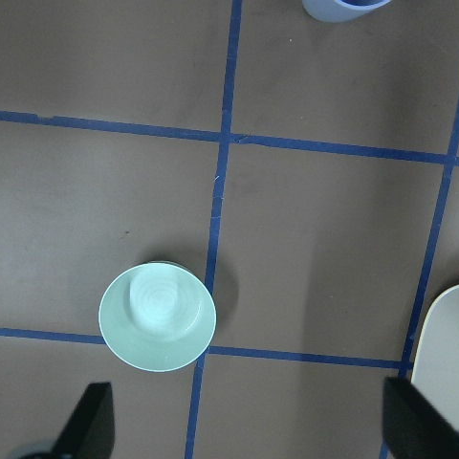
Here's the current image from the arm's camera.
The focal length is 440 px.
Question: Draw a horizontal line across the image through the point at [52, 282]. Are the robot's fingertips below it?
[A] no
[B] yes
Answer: [B] yes

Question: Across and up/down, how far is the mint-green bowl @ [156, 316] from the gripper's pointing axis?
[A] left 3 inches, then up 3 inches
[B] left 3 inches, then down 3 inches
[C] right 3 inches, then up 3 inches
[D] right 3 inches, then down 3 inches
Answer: [B] left 3 inches, then down 3 inches

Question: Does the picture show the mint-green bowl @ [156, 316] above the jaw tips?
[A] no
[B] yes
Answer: [B] yes

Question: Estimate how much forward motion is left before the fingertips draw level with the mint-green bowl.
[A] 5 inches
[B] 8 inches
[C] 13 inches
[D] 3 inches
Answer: [C] 13 inches

